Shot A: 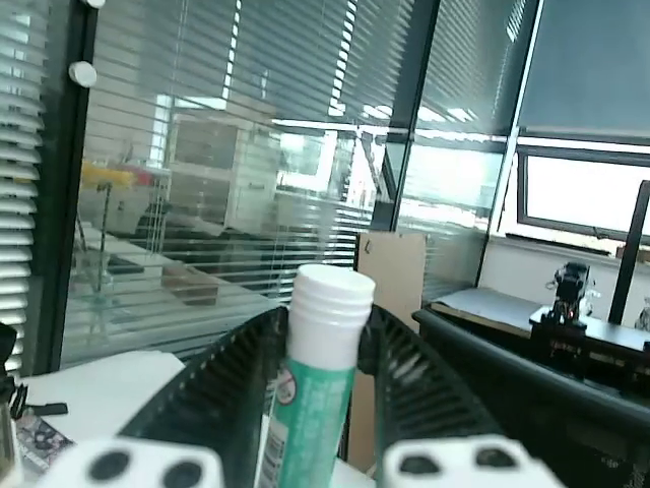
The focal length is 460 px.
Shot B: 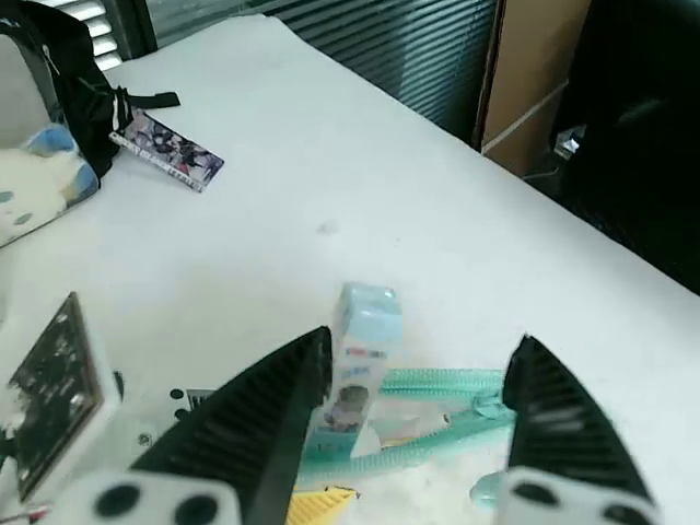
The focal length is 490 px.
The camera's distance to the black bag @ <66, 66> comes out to 402 mm.
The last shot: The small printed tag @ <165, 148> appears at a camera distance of 487 mm.
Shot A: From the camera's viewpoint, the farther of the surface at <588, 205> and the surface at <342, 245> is the surface at <588, 205>.
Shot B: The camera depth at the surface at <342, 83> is 599 mm.
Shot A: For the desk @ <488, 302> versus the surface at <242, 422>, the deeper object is the desk @ <488, 302>.
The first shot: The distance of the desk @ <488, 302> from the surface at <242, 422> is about 1636 mm.
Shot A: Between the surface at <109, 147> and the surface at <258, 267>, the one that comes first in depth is the surface at <109, 147>.
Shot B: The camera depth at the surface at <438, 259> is 452 mm.
